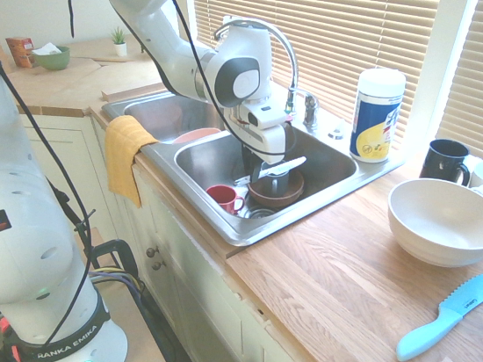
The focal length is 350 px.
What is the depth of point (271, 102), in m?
0.700
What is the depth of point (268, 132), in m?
0.678
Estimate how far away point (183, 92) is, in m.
0.639
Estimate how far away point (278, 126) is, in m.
0.693
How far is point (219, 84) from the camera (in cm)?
57.4
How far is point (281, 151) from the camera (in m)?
0.706
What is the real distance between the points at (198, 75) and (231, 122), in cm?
21.6
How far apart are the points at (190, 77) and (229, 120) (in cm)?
21.1
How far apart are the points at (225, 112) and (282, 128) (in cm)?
18.0
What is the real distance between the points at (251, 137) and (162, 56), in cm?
23.6
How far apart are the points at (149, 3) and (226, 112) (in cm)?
38.5
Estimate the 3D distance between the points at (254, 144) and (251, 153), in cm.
4.4
